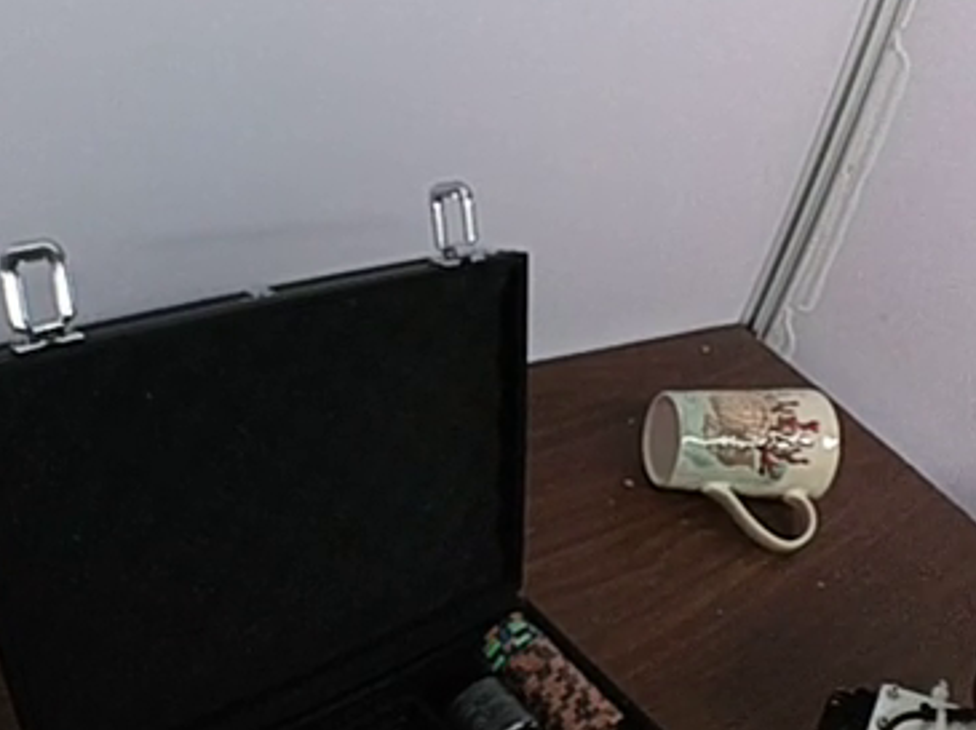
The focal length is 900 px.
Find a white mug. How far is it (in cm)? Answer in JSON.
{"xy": [728, 445], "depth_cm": 65.1}
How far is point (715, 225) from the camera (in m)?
0.868
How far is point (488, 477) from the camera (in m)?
0.505
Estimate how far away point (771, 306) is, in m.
0.988
